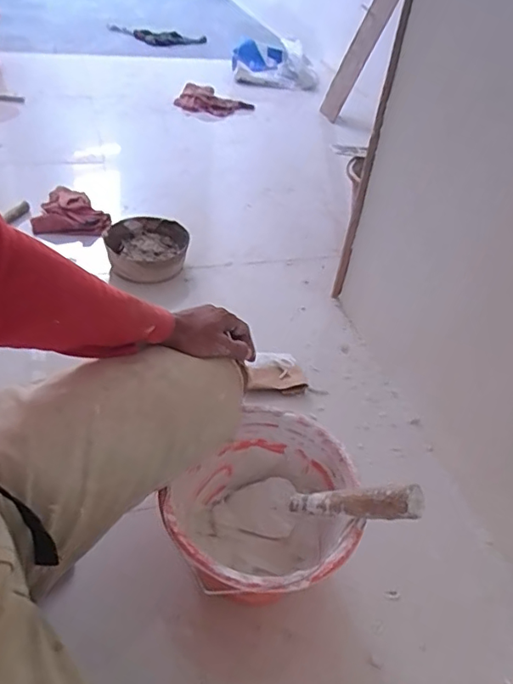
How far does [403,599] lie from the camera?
699 mm

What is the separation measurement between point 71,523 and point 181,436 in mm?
147

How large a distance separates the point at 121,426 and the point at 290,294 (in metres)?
0.723

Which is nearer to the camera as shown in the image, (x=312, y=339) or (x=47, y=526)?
(x=47, y=526)

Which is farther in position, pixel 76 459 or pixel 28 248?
pixel 76 459

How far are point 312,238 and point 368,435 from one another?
2.739ft

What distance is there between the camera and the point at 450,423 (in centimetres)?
90.3

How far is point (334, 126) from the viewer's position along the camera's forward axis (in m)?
2.165

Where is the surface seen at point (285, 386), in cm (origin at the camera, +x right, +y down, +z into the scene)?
(5.4, 8.2, 96.2)

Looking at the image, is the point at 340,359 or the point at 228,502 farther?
the point at 340,359

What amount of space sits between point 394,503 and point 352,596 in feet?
0.745

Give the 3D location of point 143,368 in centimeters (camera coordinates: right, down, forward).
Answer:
(-12.8, 3.0, 59.7)

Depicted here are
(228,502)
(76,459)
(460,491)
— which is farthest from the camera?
(460,491)

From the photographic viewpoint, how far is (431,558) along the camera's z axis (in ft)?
2.484

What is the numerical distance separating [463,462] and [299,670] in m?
0.416

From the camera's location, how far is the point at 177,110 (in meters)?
2.115

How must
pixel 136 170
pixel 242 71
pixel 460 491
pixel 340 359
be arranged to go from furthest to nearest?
pixel 242 71
pixel 136 170
pixel 340 359
pixel 460 491

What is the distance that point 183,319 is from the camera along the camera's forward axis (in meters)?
0.636

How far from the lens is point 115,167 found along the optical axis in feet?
6.967

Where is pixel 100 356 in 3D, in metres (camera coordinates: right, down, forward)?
(-0.178, 0.016, 0.601)

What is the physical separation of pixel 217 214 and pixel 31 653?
5.325 ft

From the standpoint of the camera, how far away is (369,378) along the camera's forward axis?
1.012 m

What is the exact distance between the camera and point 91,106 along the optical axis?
2117 millimetres
